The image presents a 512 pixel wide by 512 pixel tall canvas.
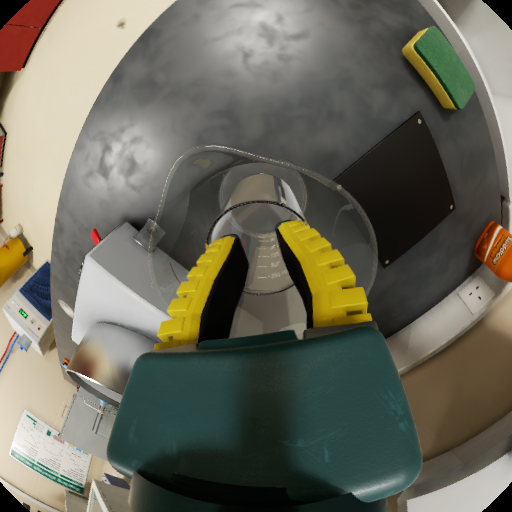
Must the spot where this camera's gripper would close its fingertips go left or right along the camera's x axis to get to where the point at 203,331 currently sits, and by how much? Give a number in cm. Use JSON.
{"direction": "left", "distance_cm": 2.5}

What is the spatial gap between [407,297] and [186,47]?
1.614 feet

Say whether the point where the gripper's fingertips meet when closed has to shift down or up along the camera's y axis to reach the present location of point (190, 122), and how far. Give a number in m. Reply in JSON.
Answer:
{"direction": "up", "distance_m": 0.134}

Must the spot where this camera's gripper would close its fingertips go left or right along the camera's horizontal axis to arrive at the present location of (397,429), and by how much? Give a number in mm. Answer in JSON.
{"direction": "right", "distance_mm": 23}

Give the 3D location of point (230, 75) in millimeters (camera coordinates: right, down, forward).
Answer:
(-25, -178, 147)

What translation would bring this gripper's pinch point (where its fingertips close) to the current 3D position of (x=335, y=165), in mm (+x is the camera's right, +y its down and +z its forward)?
(82, -93, 56)

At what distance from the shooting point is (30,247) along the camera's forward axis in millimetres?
1290

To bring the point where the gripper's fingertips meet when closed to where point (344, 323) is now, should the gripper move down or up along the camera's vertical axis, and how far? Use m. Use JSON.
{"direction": "down", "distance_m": 0.026}

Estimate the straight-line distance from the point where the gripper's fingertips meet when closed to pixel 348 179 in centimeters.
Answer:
13.9

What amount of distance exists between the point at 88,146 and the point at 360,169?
1.106 feet

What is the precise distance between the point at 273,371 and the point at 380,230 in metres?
0.253

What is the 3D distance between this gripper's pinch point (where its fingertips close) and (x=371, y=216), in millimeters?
166

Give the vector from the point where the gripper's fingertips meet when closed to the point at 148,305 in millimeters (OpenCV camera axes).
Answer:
(-116, 56, 51)

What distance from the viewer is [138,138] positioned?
0.181 meters

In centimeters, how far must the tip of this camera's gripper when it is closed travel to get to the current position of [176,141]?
15.5

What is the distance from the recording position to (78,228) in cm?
24.5

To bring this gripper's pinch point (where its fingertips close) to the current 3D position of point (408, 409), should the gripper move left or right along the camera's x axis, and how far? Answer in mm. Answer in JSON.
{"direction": "right", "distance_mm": 27}

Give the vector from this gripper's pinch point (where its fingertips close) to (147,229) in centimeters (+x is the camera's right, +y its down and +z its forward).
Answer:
(-14.6, -3.0, 10.2)

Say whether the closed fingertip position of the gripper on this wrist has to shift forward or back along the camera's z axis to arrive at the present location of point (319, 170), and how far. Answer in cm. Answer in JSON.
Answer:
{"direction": "forward", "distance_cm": 6.1}

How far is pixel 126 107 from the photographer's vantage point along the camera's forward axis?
0.158m
